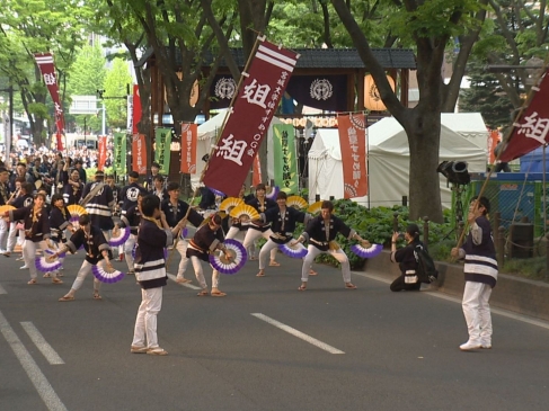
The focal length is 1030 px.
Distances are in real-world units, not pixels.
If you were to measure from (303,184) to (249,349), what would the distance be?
24.5 meters

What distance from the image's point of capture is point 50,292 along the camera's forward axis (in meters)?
16.5

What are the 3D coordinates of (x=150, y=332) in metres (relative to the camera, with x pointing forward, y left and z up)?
(11.19, 1.36, -1.39)

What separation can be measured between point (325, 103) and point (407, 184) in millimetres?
12443

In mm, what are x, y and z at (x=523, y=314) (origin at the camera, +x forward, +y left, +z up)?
(14286, -3446, -1513)

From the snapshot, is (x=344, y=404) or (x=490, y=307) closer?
(x=344, y=404)

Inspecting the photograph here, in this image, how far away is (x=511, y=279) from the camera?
14.9 m

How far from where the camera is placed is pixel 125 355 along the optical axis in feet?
36.6

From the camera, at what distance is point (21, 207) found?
1936 centimetres

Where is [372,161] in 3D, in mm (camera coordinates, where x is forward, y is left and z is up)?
(28020, -2671, 1198)

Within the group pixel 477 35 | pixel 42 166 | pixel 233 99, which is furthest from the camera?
pixel 42 166

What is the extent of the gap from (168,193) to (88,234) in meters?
2.83

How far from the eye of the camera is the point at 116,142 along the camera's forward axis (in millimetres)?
44051

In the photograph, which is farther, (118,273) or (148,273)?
(118,273)

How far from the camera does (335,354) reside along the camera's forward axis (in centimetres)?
1132

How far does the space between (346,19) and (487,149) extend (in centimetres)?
1190

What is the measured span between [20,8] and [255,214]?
121ft

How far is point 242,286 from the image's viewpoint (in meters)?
17.4

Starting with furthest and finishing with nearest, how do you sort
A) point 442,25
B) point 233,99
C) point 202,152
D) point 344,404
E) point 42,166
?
point 42,166, point 202,152, point 442,25, point 233,99, point 344,404

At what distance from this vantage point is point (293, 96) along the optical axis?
4069 centimetres

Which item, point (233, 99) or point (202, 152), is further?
point (202, 152)

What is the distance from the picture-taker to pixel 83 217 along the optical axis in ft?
50.6

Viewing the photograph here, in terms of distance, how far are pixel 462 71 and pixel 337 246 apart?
6631 millimetres
